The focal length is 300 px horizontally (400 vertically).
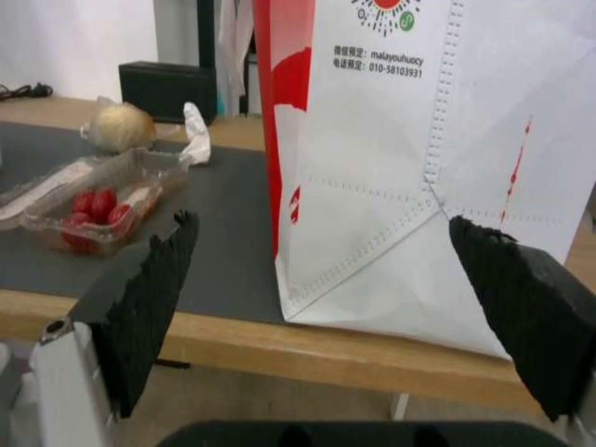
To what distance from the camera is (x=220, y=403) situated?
1140 millimetres

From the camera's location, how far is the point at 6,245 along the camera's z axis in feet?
1.033

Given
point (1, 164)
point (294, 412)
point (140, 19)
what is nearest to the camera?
point (1, 164)

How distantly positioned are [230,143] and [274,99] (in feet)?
1.485

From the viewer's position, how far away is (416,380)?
0.242 metres

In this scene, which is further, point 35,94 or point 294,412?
point 294,412

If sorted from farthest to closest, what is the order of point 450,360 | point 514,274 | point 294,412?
point 294,412
point 450,360
point 514,274

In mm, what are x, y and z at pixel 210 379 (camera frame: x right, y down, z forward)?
(-359, 469, 1206)

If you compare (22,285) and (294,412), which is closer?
(22,285)

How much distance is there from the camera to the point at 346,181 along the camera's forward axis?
0.710 ft

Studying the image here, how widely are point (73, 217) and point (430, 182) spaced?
356mm

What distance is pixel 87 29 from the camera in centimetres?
81.6

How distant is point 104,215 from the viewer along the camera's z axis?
337 mm

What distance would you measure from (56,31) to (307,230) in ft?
3.229

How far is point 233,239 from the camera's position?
1.196 feet

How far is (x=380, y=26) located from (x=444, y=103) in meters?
0.054

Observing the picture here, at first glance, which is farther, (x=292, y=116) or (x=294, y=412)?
(x=294, y=412)

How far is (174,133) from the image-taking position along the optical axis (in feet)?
2.143

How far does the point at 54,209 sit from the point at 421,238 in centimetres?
39.1

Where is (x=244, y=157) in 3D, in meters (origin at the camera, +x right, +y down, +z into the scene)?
(-0.108, -0.097, 0.590)

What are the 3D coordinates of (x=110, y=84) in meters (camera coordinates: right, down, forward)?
(-0.543, -0.301, 0.859)

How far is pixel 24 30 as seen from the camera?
827mm

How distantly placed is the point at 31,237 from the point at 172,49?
0.711 metres
